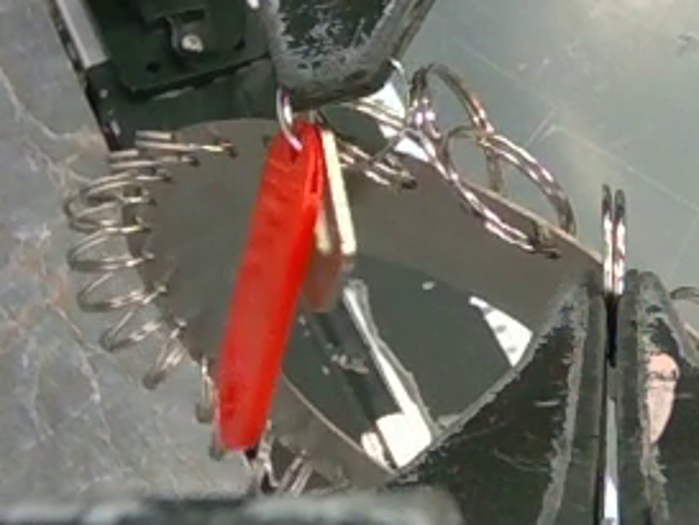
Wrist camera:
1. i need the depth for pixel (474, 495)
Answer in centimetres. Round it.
Approximately 8 centimetres.
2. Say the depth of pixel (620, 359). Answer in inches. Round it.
About 4 inches.
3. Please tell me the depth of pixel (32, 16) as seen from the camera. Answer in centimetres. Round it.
Somewhere near 56 centimetres.
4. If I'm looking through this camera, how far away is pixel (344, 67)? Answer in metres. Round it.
It's 0.15 metres away.
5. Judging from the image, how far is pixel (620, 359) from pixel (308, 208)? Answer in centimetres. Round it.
approx 5 centimetres
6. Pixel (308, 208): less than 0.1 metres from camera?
nope
